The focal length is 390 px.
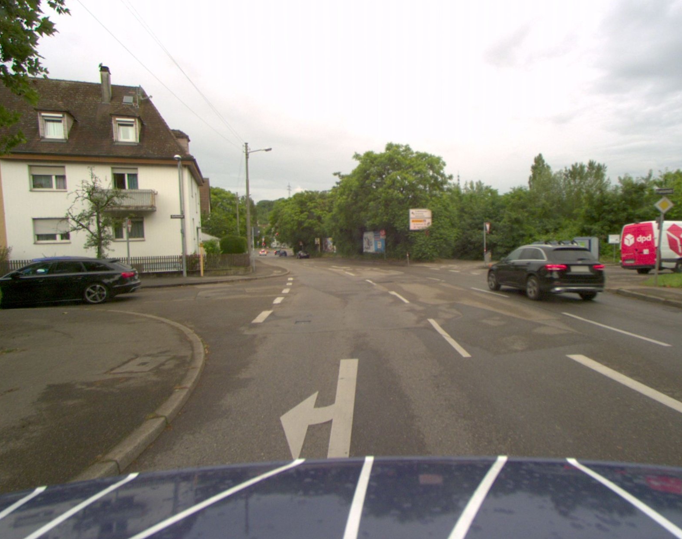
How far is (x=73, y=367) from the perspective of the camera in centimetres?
598

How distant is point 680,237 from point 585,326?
47.9 feet

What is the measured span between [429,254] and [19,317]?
27.5m

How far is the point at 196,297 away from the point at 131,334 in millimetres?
6847

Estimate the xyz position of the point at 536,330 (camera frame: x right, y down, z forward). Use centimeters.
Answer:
(399, 123, 767)

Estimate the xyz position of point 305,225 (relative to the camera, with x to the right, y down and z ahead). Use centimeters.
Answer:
(-598, -796, 7093)

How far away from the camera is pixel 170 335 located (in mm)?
7967

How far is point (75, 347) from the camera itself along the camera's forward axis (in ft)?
23.4

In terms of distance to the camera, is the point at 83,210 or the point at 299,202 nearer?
the point at 83,210

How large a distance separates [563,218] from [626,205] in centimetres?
720

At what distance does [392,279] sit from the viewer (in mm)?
20574

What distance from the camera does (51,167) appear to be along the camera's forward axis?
2271cm

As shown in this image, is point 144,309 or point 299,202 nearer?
point 144,309

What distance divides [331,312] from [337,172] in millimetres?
42471

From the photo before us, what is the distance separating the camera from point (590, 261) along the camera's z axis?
368 inches

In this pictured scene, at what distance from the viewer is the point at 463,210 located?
48.7 meters

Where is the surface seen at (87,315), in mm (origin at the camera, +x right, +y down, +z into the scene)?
(-6473, 1159, 10745)

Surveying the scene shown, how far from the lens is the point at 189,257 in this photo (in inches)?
836

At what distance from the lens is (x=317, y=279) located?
72.2ft

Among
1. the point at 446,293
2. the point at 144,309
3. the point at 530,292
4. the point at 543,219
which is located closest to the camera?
the point at 530,292

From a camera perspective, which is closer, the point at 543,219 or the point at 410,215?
the point at 410,215

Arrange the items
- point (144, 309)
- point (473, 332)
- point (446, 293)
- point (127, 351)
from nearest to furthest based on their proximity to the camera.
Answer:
point (127, 351) → point (473, 332) → point (144, 309) → point (446, 293)

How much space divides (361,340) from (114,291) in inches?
373
